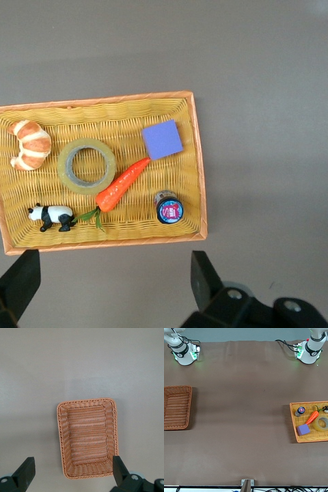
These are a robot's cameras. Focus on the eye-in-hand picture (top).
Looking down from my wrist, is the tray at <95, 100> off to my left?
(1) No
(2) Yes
(2)
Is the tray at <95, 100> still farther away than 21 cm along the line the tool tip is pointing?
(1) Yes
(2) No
(1)
